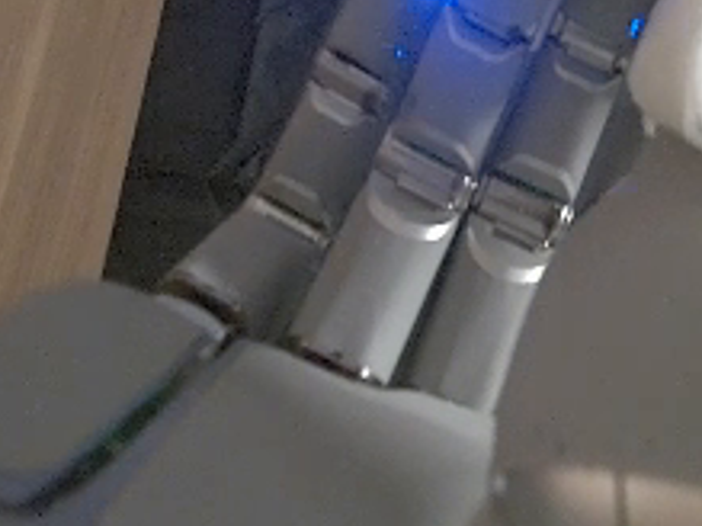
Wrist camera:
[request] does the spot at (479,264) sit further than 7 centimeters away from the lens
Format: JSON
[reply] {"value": true}
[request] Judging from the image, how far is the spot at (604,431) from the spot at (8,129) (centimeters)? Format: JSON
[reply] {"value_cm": 37.5}
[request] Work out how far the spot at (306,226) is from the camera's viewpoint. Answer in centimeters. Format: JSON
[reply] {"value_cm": 10.8}
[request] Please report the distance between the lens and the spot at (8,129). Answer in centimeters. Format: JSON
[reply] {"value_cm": 38.1}
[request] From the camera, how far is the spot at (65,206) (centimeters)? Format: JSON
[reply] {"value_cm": 46.4}
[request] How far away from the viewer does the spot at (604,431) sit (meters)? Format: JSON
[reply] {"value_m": 0.061}
